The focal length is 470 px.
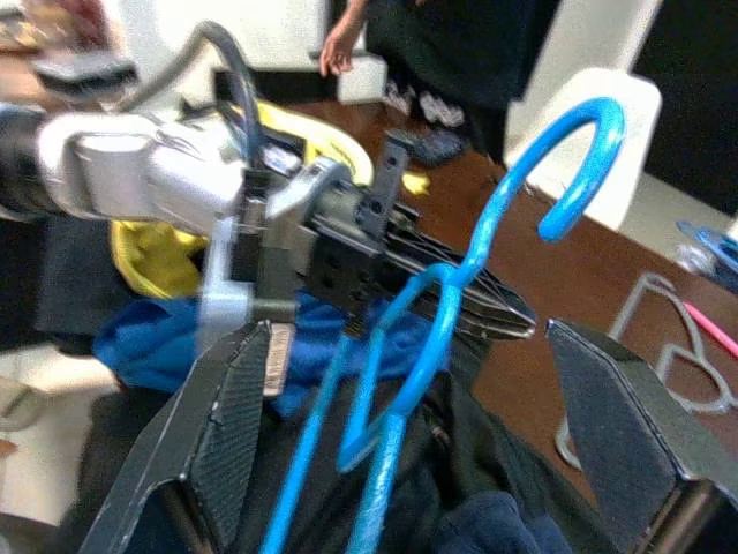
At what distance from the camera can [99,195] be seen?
10.40 inches

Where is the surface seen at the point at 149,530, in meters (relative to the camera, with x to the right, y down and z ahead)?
(-0.029, 0.035, 0.063)

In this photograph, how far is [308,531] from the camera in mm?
247

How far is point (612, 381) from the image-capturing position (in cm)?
8.4

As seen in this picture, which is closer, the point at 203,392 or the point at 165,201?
the point at 203,392

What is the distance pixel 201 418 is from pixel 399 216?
0.589 ft

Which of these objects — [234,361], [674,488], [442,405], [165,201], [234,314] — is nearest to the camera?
[674,488]

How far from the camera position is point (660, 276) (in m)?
0.63

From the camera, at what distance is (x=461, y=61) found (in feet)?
3.09

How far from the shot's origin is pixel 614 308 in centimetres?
56.4

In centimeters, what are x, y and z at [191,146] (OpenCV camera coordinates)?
(-9.6, -6.8, 25.6)

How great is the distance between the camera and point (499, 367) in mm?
463

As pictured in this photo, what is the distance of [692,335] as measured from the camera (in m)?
0.53

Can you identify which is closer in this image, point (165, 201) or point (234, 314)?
point (234, 314)

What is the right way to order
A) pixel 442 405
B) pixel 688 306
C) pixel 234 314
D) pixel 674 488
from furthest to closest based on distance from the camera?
pixel 688 306 → pixel 442 405 → pixel 234 314 → pixel 674 488

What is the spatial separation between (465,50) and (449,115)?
0.442 feet

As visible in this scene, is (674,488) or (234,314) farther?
(234,314)

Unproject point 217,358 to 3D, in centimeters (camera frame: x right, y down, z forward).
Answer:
(-2.8, 1.7, 8.8)

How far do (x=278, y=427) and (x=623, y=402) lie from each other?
0.26 meters

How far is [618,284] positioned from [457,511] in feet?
1.43

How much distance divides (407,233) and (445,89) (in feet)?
2.72

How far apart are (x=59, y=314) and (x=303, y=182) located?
273 mm

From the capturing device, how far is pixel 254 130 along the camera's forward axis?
8.91 inches
